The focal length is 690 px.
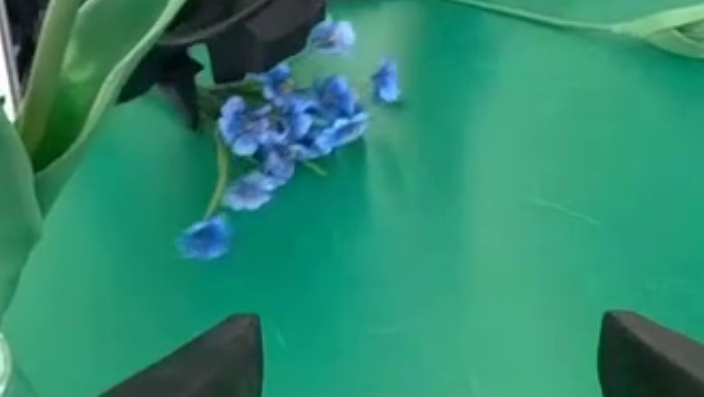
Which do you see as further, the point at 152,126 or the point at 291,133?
the point at 152,126

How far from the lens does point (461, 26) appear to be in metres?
0.54

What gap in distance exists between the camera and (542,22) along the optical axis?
53.7 cm

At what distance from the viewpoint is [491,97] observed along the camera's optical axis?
0.49 meters

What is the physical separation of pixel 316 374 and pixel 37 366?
154 mm

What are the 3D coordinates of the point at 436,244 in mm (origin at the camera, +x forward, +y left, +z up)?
(402, -49, -27)

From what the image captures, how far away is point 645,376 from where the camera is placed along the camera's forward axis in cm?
9.0

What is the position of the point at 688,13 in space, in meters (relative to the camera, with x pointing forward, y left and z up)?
(0.503, -0.243, 0.133)

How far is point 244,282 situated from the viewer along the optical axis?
0.40 meters

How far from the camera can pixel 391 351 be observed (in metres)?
0.36

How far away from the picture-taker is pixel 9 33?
53.7cm

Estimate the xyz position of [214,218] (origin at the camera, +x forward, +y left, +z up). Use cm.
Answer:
(42.7, 8.4, -1.3)

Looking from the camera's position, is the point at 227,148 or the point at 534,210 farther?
the point at 227,148

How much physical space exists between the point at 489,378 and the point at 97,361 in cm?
20.8

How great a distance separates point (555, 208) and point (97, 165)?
30.5 cm

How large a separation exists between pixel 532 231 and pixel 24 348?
294mm

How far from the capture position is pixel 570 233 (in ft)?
1.30

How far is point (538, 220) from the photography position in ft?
1.34

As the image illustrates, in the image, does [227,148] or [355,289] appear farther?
[227,148]

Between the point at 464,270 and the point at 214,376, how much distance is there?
0.32 metres

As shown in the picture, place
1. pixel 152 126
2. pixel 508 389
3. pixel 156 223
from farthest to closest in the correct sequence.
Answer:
pixel 152 126
pixel 156 223
pixel 508 389

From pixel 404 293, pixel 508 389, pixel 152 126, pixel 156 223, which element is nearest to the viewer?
pixel 508 389

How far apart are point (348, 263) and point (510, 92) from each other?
0.591 feet
